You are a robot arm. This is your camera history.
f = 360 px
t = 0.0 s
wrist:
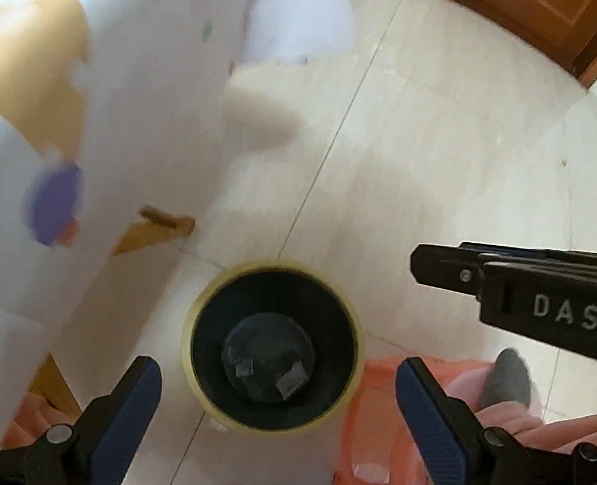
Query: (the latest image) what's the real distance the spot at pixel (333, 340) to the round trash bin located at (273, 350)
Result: 0.162 metres
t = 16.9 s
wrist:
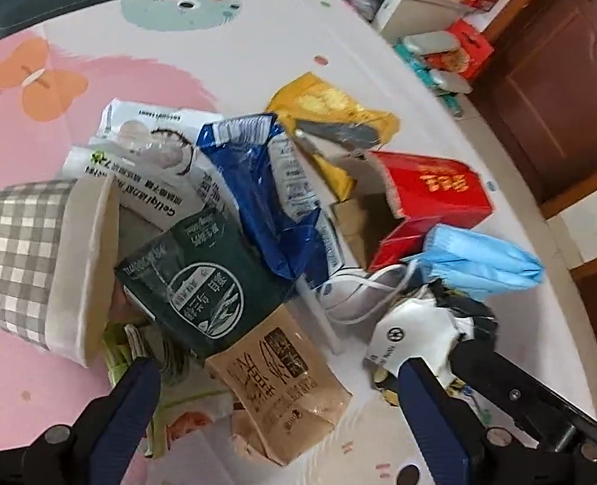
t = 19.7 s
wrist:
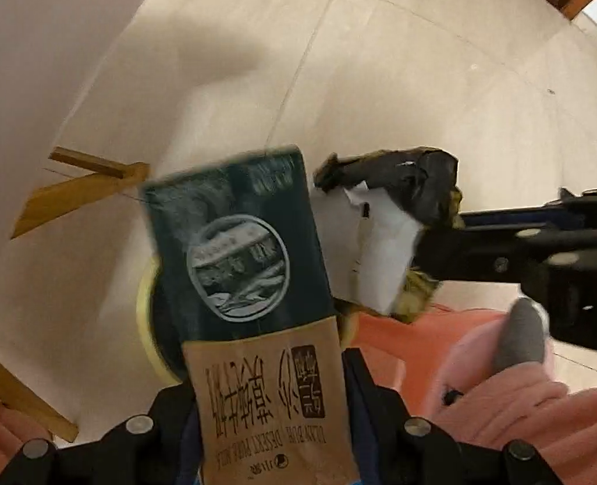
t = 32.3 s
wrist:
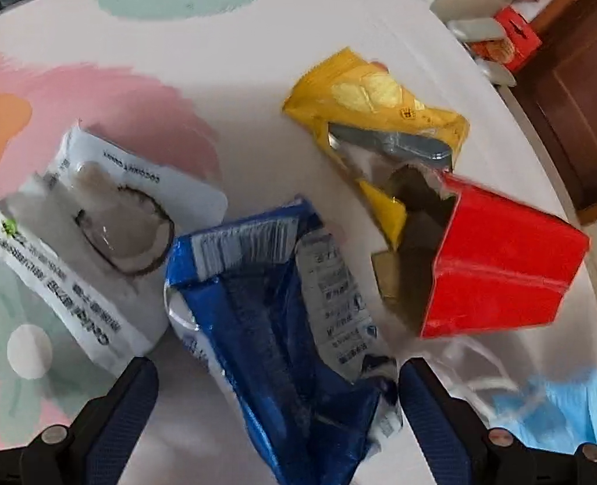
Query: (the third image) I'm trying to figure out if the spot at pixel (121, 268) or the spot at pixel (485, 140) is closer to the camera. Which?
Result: the spot at pixel (121, 268)
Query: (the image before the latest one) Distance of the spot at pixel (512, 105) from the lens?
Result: 0.795 metres
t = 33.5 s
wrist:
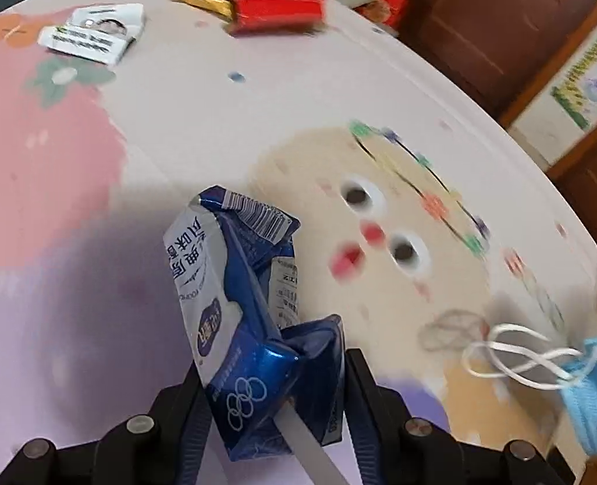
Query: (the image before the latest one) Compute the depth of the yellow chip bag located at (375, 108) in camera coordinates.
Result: 0.159 metres
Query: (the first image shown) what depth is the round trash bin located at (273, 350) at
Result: 0.663 metres
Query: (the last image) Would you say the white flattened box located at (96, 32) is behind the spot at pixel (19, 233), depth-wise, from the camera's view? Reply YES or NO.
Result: YES
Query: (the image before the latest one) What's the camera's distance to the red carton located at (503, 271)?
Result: 0.114 metres
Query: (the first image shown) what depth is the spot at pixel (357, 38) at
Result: 1.010 metres
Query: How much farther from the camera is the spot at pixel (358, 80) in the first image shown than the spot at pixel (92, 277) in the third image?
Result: 0.356 metres
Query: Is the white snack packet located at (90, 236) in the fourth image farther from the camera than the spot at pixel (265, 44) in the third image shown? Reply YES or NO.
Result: NO
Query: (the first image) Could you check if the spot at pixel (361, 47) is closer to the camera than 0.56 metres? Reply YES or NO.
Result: NO
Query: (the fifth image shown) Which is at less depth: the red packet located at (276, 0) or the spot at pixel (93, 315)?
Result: the spot at pixel (93, 315)
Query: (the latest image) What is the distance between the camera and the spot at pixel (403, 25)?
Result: 1.703 metres
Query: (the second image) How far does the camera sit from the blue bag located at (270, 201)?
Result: 0.175 metres
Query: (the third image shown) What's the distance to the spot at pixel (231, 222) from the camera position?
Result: 0.099 metres
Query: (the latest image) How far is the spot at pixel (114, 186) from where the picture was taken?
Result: 0.176 metres
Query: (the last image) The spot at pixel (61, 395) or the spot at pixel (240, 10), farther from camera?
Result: the spot at pixel (240, 10)
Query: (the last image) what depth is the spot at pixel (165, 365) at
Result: 0.144 metres
